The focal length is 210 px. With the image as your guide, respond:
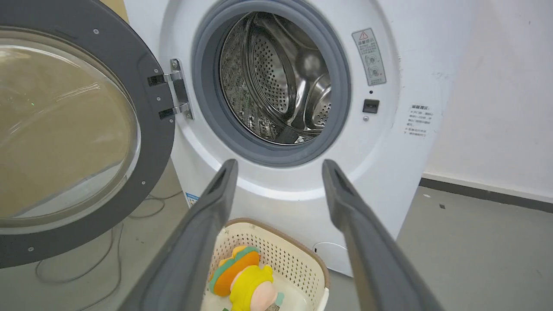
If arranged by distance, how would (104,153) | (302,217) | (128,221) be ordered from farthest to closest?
1. (128,221)
2. (302,217)
3. (104,153)

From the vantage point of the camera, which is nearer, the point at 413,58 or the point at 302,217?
the point at 413,58

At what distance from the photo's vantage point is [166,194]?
92.4 cm

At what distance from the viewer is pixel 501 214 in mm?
723

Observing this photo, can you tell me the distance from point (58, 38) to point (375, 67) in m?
0.479

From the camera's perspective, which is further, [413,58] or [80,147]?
[80,147]

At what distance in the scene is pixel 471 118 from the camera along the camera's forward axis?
26.75 inches

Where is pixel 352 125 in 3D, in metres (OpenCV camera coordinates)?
(0.135, -0.049, 0.369)

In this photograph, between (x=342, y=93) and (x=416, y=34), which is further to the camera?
(x=342, y=93)

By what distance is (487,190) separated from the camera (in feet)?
2.478

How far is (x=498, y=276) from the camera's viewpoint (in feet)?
1.781

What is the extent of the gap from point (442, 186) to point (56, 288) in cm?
136.2

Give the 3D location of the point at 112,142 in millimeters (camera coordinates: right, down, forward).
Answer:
(-324, -24, 413)

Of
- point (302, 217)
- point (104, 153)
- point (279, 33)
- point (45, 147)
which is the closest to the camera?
point (45, 147)

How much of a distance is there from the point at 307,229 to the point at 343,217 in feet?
1.553

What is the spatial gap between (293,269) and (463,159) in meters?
0.730

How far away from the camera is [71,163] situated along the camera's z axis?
370 mm

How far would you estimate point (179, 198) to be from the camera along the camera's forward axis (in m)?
0.897

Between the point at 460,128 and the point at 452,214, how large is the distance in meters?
0.308

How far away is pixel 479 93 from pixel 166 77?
900mm

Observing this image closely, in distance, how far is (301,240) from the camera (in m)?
0.554

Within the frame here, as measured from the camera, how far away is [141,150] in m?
0.459

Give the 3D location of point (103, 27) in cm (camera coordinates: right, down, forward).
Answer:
(-28.6, -21.2, 33.8)
